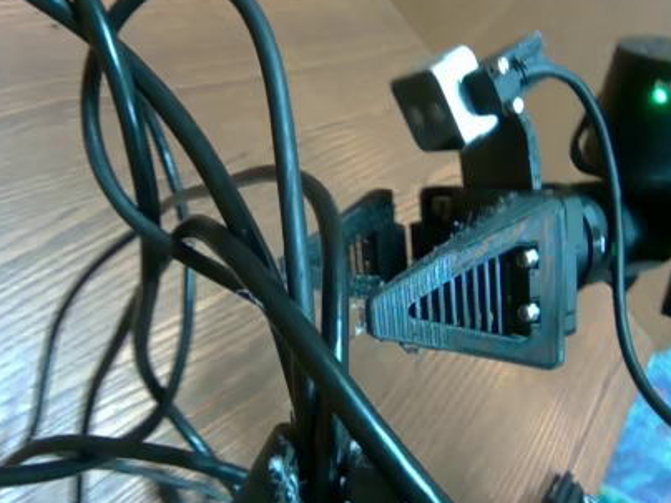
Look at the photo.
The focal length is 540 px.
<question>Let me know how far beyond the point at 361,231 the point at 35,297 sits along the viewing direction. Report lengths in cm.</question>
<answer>~9.5 cm</answer>
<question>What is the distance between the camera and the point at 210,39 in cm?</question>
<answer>~63.2 cm</answer>
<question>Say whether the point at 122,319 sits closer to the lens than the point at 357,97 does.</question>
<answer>yes</answer>
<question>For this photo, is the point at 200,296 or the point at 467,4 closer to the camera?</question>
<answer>the point at 200,296</answer>
